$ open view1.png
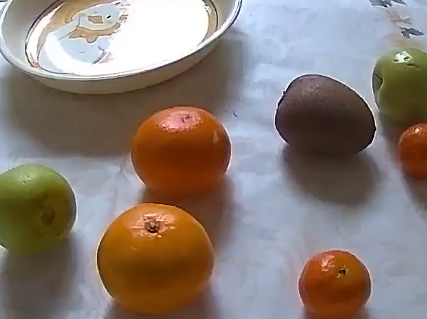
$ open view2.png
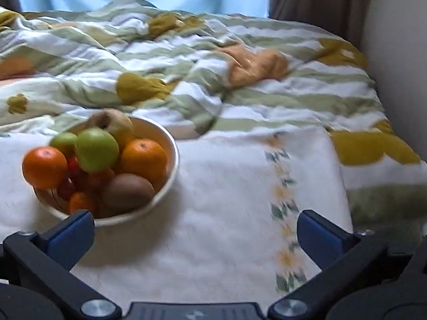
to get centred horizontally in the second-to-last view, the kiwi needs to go left.
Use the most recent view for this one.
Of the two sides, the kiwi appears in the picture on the left.
